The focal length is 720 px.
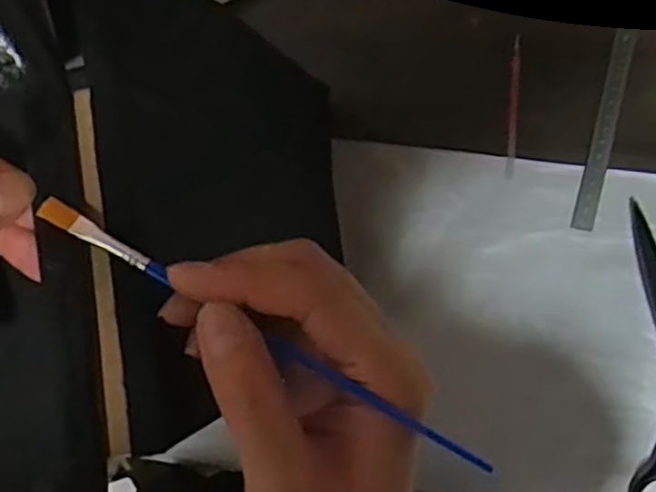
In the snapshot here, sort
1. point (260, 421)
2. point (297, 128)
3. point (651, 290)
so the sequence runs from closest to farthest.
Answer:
point (260, 421)
point (651, 290)
point (297, 128)

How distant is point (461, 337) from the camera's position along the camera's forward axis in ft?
1.76

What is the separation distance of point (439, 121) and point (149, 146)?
0.23 metres

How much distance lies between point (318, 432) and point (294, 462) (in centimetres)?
2.2

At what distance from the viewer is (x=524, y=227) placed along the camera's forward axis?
1.753 ft

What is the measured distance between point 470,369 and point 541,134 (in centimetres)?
18.3

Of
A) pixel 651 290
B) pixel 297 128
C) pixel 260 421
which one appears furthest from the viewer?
pixel 297 128

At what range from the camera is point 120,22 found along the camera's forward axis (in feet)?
1.87

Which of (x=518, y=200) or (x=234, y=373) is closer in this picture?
(x=234, y=373)

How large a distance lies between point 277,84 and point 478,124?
6.29 inches

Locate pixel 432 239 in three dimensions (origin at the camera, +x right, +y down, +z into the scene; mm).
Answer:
(79, -5, 543)

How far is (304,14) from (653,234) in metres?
0.31

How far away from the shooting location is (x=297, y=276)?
8.80 inches

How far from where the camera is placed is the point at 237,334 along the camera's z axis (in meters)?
0.22

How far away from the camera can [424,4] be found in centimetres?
55.4

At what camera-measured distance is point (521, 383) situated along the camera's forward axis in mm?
535

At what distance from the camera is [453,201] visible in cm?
54.1

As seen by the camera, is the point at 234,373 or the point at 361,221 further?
the point at 361,221

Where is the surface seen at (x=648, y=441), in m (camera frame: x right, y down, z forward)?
(0.228, 0.140, 0.512)

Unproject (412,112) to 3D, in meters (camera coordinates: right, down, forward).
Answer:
(0.065, -0.102, 0.548)

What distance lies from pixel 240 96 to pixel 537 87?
230 millimetres

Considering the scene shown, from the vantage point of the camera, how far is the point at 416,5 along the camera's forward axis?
0.56m

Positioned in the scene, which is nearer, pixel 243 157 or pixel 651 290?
pixel 651 290
